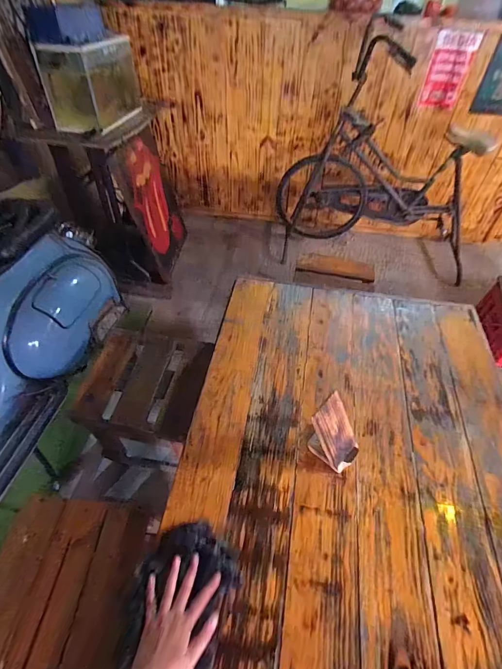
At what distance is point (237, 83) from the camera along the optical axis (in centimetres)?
181.2

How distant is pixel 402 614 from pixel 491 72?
2.062 meters

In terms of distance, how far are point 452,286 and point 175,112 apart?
5.913 ft

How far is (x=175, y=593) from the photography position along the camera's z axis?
54.1cm

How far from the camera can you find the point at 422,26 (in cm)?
146.7

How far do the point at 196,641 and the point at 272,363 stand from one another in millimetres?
530

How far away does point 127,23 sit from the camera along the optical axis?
1.749m

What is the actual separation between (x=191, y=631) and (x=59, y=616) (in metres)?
0.324

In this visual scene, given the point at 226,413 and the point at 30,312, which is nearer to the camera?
the point at 226,413

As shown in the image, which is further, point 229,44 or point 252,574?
point 229,44

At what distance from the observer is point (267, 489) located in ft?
2.201

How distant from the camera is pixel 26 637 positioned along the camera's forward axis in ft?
2.070

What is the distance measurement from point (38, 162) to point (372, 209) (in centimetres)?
167.2

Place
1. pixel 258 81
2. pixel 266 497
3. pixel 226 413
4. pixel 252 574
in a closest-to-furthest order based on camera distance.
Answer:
pixel 252 574 → pixel 266 497 → pixel 226 413 → pixel 258 81

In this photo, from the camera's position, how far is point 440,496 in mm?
658

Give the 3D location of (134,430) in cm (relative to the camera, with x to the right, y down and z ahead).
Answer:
(-40.3, 33.4, 120.9)

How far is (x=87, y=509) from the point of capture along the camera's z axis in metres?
0.760

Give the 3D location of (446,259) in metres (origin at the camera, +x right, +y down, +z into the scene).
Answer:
(1.068, -0.410, 1.906)

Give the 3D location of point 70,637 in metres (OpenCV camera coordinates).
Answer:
(-0.327, 0.550, 0.632)

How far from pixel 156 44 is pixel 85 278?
1.391 m

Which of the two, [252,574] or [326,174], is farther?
[326,174]

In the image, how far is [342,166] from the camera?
188.5 cm

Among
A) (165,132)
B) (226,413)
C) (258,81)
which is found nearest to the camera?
(226,413)
